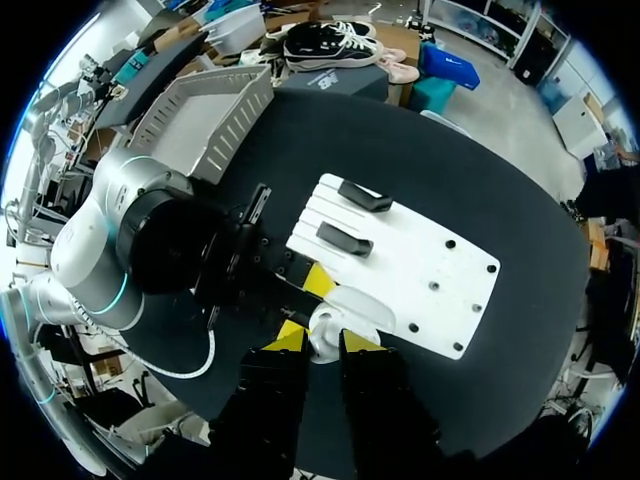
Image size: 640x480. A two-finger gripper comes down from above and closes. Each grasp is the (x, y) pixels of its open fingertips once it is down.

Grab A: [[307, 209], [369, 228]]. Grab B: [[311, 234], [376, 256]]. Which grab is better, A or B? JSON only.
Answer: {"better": "B", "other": "slips"}

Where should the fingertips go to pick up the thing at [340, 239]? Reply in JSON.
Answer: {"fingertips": [[337, 257], [351, 227]]}

